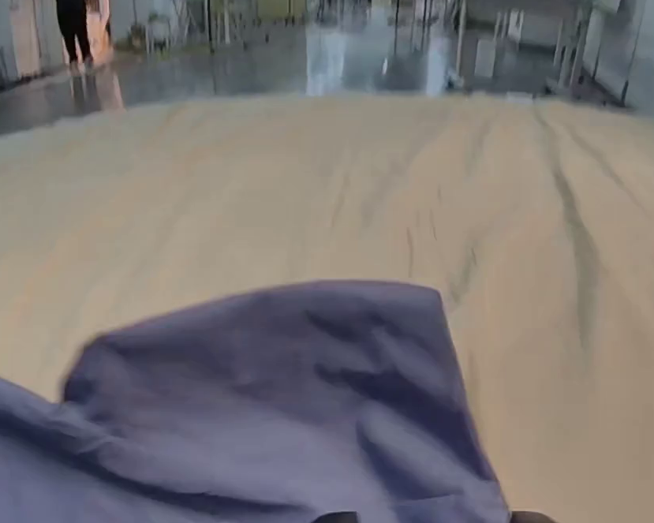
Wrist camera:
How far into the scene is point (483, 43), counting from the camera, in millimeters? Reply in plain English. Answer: Maybe 3021mm.
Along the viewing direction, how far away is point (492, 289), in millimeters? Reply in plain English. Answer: It's roughly 286mm from the lens.
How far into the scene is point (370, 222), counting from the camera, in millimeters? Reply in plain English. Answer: Roughly 372mm from the viewpoint.
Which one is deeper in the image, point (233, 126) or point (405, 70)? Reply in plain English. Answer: Probably point (405, 70).
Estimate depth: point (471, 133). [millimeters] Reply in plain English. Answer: The depth is 557mm.
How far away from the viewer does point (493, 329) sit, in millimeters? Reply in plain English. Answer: 255mm.
